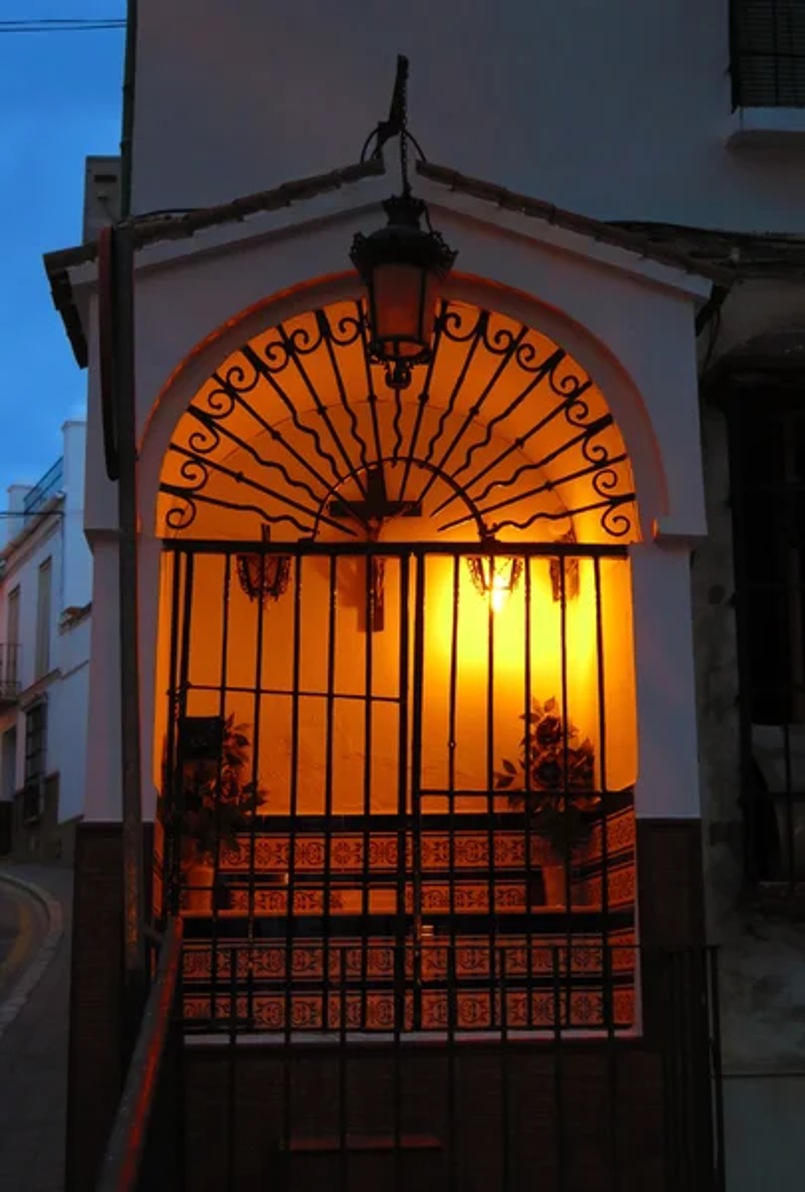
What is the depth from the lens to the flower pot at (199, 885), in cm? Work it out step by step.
Edges: (198, 862), (198, 915)
Real size across the line of sight ≈ 27.4 cm
Apparent size = 915 − 862 = 53 px
Focal length ≈ 1560 px
Depth = focal length × real size / apparent size = 1560 × 27.4 / 53 = 806.5 cm
